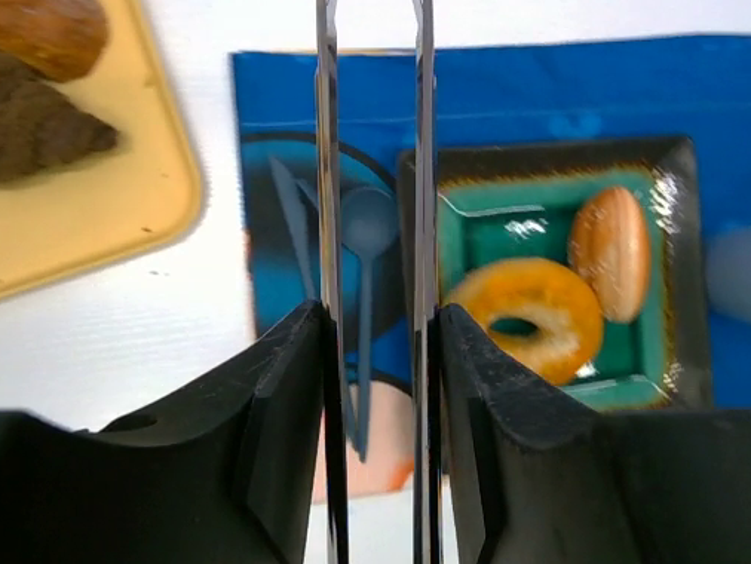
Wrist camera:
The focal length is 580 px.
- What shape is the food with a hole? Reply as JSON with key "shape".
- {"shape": "ring"}
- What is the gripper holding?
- Nothing, it seems
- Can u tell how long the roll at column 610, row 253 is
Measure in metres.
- around 0.082 m
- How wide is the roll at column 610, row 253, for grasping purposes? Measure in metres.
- around 0.048 m
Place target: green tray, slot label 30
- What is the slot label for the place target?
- The slot label is 30.
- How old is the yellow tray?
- I can't tell the yellow tray's age from a photo.
